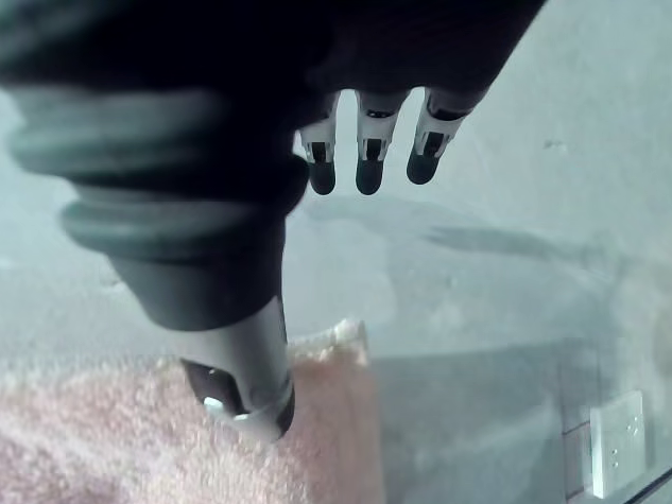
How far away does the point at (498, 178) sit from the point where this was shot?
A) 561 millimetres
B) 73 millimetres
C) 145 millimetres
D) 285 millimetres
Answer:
D
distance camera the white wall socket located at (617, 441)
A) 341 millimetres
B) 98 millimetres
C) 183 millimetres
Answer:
A
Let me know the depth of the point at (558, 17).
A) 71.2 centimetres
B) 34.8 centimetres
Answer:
B
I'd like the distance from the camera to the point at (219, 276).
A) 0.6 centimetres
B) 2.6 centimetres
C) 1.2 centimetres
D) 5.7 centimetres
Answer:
D
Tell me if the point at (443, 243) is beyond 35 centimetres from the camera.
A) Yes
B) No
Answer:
B
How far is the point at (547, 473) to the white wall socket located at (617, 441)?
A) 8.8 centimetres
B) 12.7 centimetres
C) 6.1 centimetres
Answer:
B
